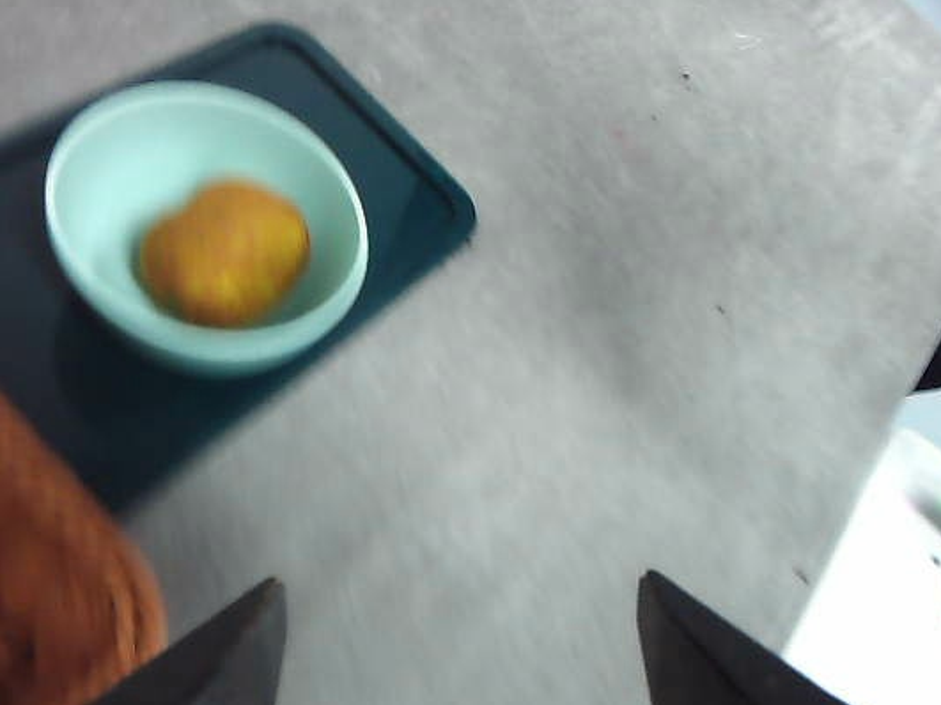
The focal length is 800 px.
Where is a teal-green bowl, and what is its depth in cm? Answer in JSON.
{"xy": [139, 151], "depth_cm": 34.7}
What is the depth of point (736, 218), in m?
0.536
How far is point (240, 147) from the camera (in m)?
0.365
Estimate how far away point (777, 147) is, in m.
0.589
